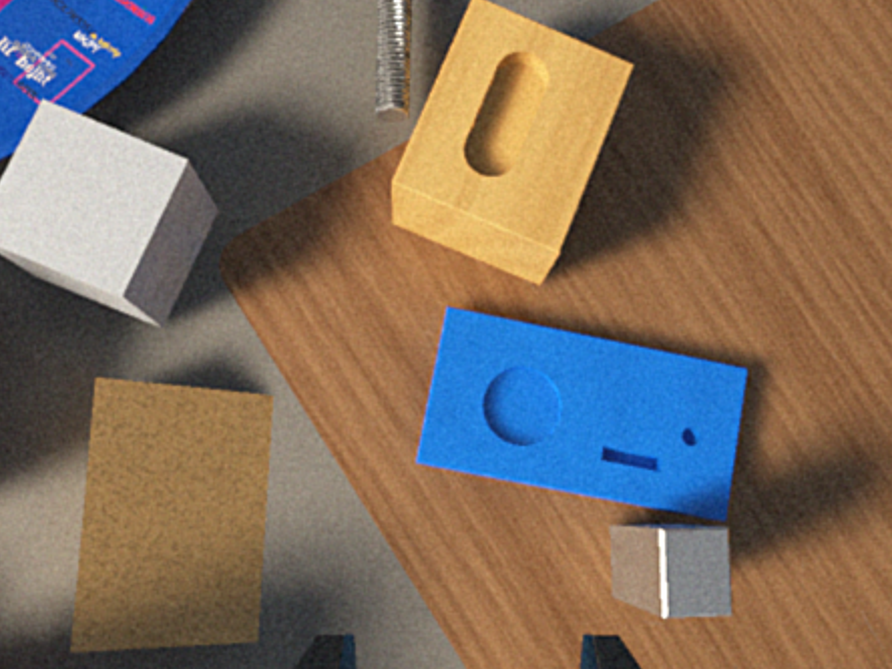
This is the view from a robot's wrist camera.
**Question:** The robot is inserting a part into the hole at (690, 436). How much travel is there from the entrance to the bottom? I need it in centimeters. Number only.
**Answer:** 0.5

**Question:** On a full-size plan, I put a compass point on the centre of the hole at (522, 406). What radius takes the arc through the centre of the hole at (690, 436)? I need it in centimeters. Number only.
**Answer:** 5.9

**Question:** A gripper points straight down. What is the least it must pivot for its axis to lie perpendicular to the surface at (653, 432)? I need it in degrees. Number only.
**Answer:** 0

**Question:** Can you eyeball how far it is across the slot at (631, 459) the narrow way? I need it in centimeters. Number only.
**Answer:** 0.5

